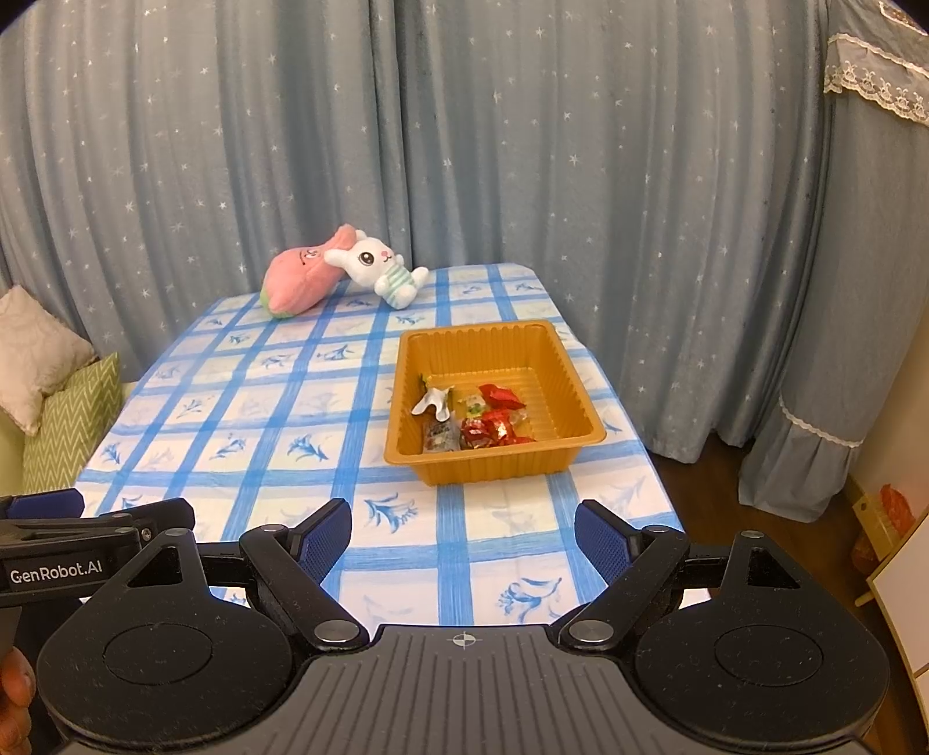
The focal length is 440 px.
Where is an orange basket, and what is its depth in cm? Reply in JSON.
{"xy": [524, 358], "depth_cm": 61.6}
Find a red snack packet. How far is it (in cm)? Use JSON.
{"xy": [498, 396], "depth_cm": 52.5}
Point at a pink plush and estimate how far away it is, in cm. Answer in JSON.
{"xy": [298, 279], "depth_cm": 76.6}
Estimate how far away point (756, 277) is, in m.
0.99
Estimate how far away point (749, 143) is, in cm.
80.2
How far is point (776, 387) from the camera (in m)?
1.22
